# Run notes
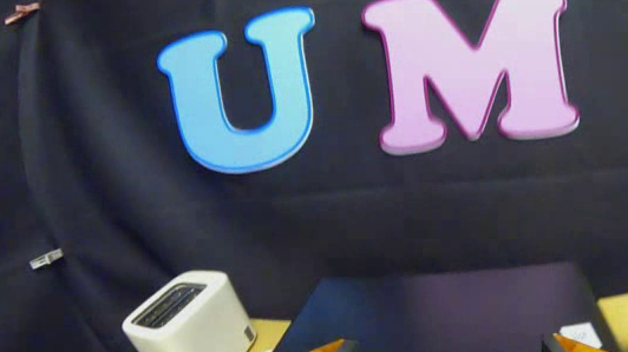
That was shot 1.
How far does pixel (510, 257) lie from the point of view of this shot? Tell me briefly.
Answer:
61.1 centimetres, roughly.
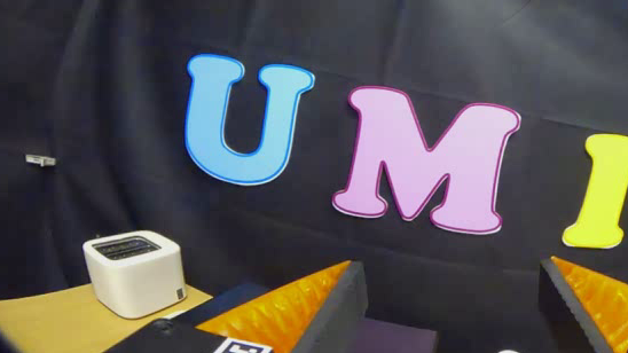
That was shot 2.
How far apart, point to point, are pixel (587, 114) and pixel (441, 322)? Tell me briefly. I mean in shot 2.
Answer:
About 67.2 centimetres, straight-line.
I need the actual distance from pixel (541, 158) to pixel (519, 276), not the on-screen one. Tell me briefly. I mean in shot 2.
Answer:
32.5 centimetres or so.
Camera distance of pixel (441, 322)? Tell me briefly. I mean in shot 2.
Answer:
Estimated at 81.0 centimetres.
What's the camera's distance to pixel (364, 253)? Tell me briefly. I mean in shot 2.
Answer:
Estimated at 84.8 centimetres.
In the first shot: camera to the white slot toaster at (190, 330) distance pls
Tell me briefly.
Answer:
It's roughly 51.3 centimetres from the lens.
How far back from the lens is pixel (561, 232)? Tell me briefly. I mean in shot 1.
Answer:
Depth: 57.3 centimetres.
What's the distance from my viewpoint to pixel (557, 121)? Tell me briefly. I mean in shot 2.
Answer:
Its depth is about 69.6 centimetres.
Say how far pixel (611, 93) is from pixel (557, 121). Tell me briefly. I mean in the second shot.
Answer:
Close to 17.1 centimetres.
